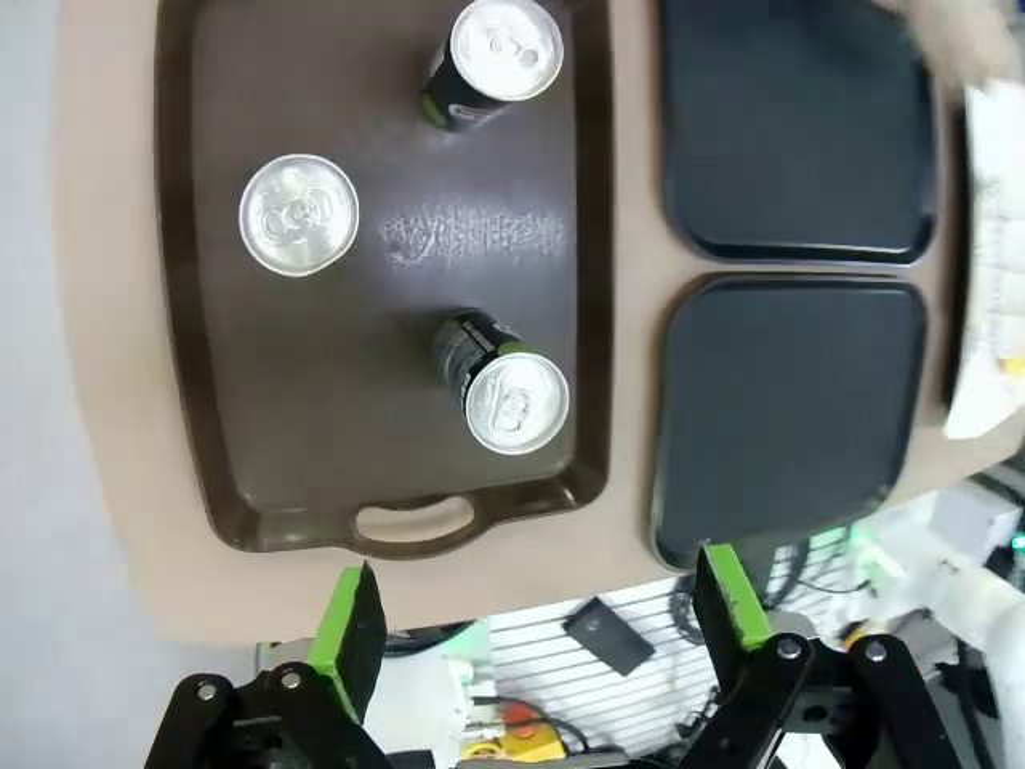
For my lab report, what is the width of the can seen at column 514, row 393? 4.5 centimeters.
